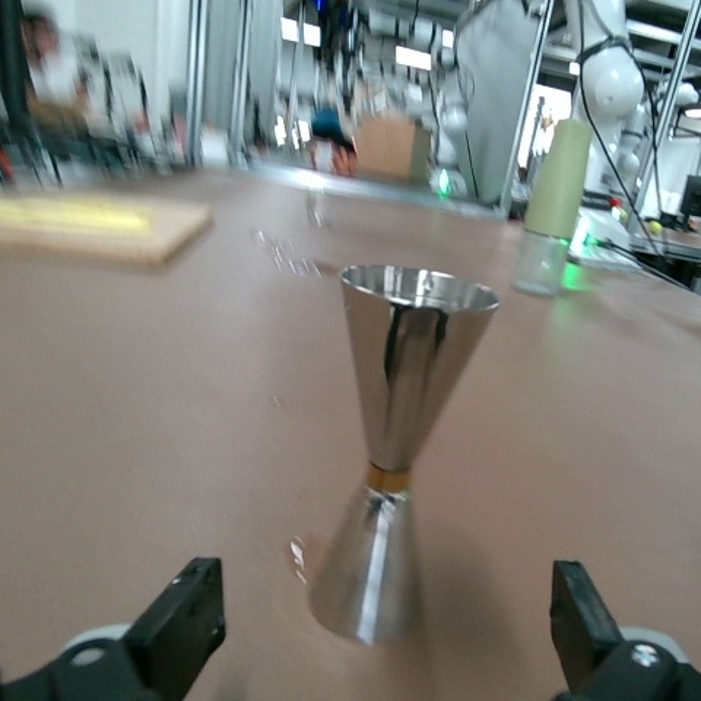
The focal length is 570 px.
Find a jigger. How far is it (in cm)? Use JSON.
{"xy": [418, 322], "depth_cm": 16.5}
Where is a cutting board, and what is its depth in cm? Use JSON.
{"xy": [175, 222], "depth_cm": 70.3}
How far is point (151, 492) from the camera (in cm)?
23.3
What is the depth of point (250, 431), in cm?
29.4
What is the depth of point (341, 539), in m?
0.219
